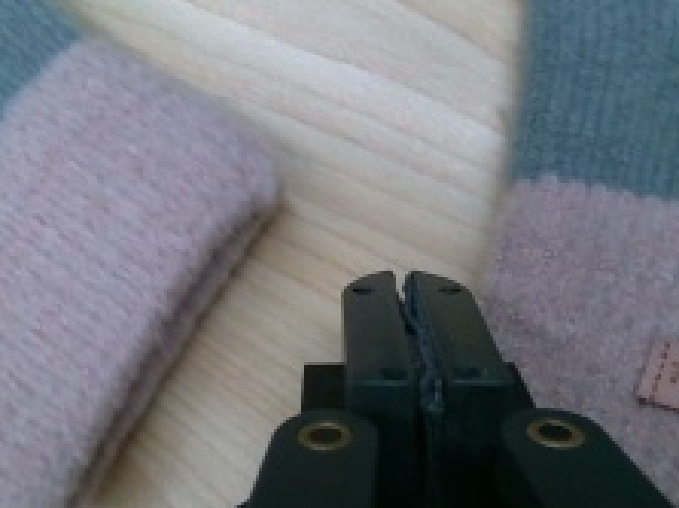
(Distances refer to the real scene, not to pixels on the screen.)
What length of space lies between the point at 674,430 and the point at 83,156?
108 mm

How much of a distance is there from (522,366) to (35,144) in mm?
94

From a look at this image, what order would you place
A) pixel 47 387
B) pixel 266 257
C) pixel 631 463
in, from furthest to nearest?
pixel 266 257 → pixel 47 387 → pixel 631 463

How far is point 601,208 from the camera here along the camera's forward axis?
124 mm

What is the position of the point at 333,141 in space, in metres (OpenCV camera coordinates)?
(-0.001, -0.022, 0.133)

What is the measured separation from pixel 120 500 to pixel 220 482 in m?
0.02

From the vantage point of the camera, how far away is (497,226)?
12.5 cm

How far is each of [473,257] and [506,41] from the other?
4.6 cm

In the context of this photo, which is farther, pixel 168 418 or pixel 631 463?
pixel 168 418

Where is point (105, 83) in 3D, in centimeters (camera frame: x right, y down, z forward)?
(-4.3, -3.1, 12.4)

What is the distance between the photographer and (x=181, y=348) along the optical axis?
120 mm

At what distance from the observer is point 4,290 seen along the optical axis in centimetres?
11.5

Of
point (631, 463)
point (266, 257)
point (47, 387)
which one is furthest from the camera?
point (266, 257)

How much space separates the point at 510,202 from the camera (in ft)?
0.41

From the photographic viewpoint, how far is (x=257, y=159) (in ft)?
0.38

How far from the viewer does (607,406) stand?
0.310 ft

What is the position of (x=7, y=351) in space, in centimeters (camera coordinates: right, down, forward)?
(-5.6, 1.7, 11.2)

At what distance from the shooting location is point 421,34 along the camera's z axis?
0.450 feet

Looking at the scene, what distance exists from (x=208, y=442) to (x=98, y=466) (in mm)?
19

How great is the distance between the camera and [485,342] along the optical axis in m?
0.08

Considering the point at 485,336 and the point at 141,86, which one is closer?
the point at 485,336

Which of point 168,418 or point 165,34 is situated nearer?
point 168,418

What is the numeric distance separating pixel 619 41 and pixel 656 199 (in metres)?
0.03
